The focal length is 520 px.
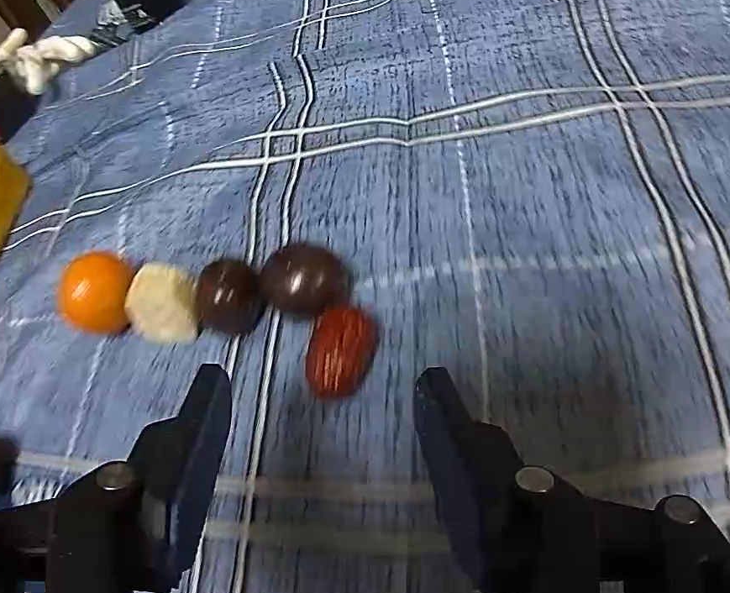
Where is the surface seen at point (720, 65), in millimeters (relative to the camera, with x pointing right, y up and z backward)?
(164, 97, -175)

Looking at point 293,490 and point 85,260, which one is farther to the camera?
point 85,260

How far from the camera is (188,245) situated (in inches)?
8.38

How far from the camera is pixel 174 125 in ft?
0.884

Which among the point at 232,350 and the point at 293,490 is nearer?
the point at 293,490

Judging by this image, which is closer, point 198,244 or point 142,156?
point 198,244

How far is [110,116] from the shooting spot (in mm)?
306

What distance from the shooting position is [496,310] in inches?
6.17

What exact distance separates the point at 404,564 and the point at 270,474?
50 millimetres

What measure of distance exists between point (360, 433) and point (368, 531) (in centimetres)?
2.9

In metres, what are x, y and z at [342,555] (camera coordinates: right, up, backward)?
(-0.005, -0.071, -0.129)

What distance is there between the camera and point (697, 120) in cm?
16.6

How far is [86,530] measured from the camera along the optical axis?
6.1 cm

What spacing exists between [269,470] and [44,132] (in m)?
0.346

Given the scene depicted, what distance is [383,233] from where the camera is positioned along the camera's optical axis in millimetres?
186

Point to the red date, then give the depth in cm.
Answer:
[340,352], 15.0 cm

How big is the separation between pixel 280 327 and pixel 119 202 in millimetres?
134

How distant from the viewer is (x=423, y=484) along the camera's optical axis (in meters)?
0.135
